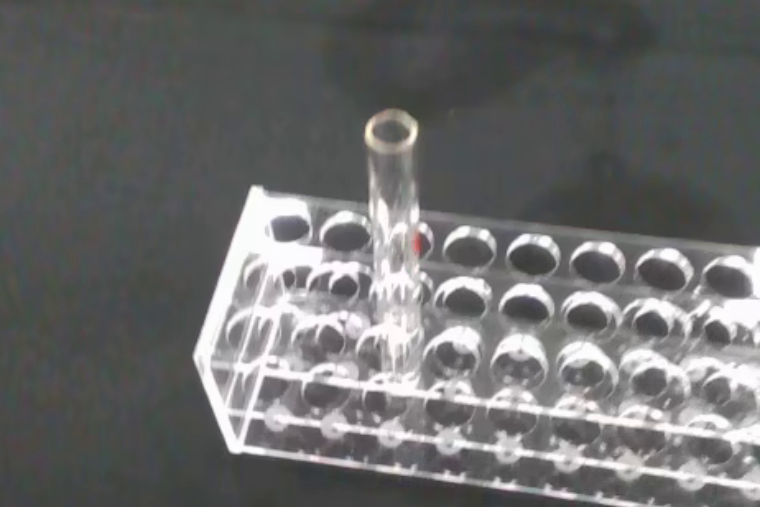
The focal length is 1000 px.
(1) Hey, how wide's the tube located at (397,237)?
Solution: 1.5 centimeters
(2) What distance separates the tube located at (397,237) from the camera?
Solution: 34.1 centimeters
